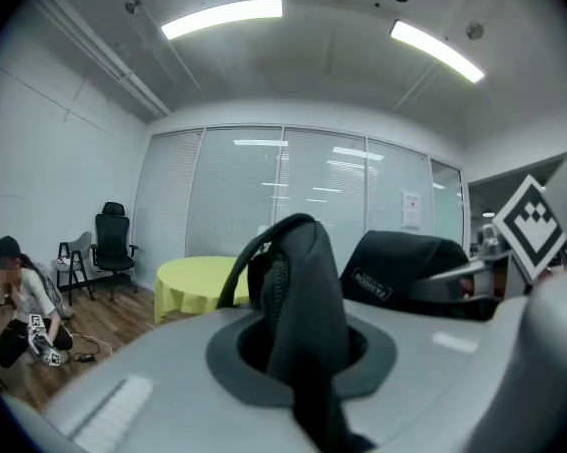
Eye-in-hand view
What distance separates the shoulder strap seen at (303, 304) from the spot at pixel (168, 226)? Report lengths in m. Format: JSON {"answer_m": 2.309}
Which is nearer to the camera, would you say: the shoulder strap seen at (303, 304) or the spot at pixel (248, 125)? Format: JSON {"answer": "shoulder strap seen at (303, 304)"}
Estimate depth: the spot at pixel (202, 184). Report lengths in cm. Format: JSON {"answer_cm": 177.6}
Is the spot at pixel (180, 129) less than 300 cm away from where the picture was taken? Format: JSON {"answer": true}
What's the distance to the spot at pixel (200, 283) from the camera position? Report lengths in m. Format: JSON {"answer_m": 0.891}
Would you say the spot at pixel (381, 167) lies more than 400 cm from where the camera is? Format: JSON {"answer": false}
